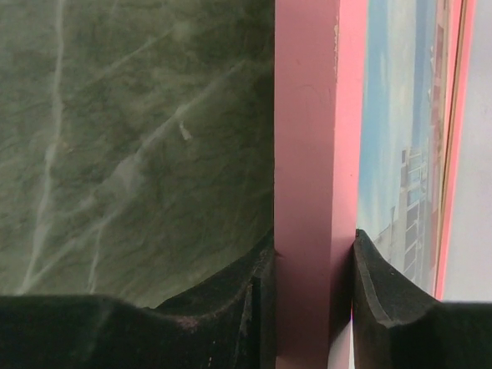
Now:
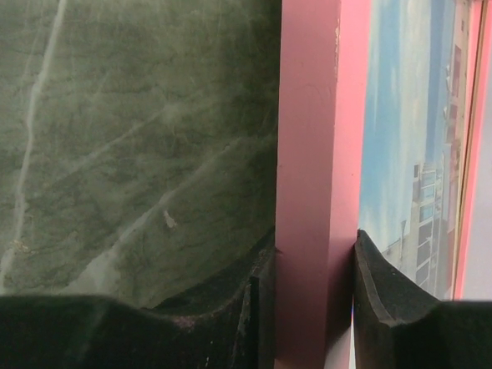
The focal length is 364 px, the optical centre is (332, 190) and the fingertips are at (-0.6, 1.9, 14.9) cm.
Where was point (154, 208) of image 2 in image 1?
[171, 119]
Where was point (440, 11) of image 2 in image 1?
out of view
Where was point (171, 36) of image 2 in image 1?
out of view
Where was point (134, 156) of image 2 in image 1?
[151, 69]
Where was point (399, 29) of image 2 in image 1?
out of view
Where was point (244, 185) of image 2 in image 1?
[249, 107]
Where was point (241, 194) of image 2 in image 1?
[248, 115]
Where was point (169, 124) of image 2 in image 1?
[179, 42]
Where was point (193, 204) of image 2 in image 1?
[205, 120]
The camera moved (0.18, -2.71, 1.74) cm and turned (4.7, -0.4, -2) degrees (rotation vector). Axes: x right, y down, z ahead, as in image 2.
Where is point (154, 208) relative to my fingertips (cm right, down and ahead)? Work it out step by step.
Match in image 1: (171, 119)
Lens distortion: small
Corrected for the turn = (171, 119) rotated by (-4.7, 0.4, 2) degrees = (178, 144)
Parallax in y = 144 − 208 = -64 px
Pixels from centre = 144 − 190 = -46 px
Depth = (focal length × move down − pixels from centre × move ahead) / parallax = (364 × (-2.71) − (-46) × 1.74) / (-64) = (-986.44 − (-80.04)) / (-64) = -906.4 / (-64) = 14.2 cm
Right of the camera = (x − centre x) × depth / focal length = (154 − 332) × 14.2 / 364 = -6.9 cm
Down from the camera = (y − centre y) × depth / focal length = (208 − 190) × 14.2 / 364 = 0.7 cm
From the fingertips = (right, down, depth) − fingertips = (-6.9, 0.7, 14.2) − (-0.6, 1.9, 14.9) = (-6.3, -1.2, -0.7) cm
If I closed now, would that point be between the fingertips? no
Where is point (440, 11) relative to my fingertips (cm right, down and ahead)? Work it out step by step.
Match in image 1: out of view, so can't triangulate
Depth by eye ≈ 29.3 cm
Right of the camera ≈ 8.8 cm
Down from the camera ≈ -14.6 cm
From the fingertips = (right, down, depth) − fingertips = (8.8, -14.6, 29.3) − (-0.6, 1.9, 14.9) = (9.4, -16.5, 14.4) cm
If I closed now, would that point be between the fingertips? no
